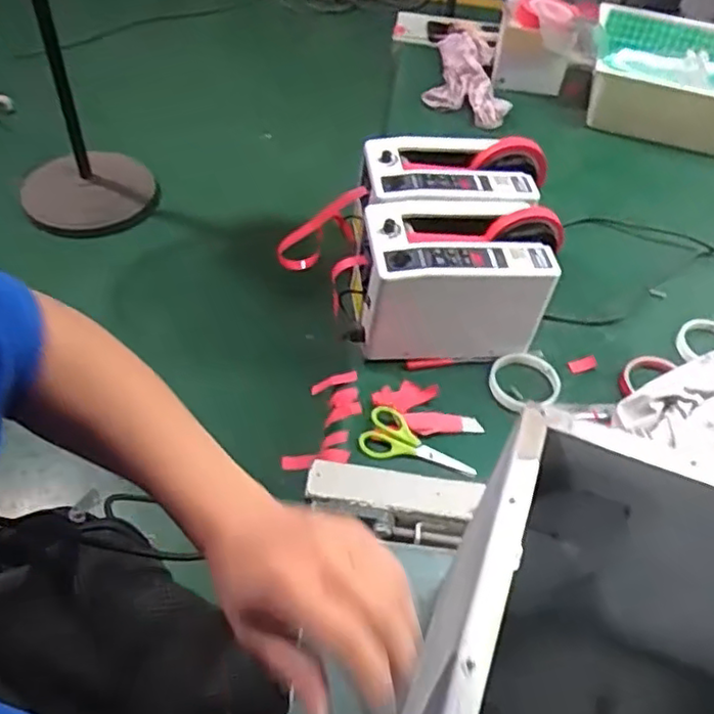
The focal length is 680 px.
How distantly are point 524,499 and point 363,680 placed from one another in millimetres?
157

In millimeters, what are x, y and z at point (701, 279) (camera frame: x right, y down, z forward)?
(503, -113, 997)

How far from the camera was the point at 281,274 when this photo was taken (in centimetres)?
183.2

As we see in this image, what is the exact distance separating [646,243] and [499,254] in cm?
37.6

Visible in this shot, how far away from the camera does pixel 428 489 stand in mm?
729

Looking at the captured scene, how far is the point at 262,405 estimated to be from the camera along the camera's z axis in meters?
2.013

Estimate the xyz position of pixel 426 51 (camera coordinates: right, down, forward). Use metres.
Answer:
(0.140, -0.617, 1.380)

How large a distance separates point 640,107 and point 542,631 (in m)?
0.963

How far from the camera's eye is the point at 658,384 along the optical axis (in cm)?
78.8

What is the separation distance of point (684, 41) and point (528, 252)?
855 millimetres

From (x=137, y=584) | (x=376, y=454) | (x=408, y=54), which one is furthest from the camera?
(x=408, y=54)

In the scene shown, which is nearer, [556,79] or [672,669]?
[672,669]

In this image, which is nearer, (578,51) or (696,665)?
(696,665)

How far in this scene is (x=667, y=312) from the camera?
37.44 inches

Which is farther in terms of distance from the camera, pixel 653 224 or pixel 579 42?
pixel 579 42

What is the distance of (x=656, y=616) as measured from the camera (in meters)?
0.568

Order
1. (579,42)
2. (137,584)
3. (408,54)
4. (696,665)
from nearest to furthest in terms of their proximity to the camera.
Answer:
(137,584) < (696,665) < (579,42) < (408,54)

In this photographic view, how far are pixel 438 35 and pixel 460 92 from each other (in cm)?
23.5

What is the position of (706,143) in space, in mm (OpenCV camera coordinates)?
(614, -375, 1201)

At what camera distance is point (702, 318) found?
0.916m

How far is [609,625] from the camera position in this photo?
601 millimetres

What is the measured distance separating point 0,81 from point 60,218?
58.2cm

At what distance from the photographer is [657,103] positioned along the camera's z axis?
46.62 inches
